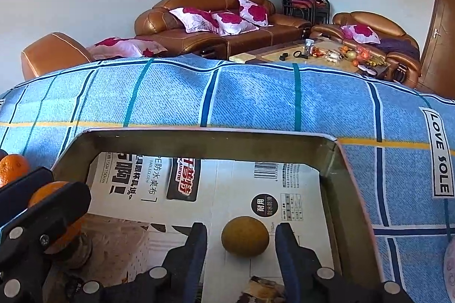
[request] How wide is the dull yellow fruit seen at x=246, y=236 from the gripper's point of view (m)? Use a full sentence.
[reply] The dull yellow fruit seen at x=246, y=236 is roughly 0.027 meters across.
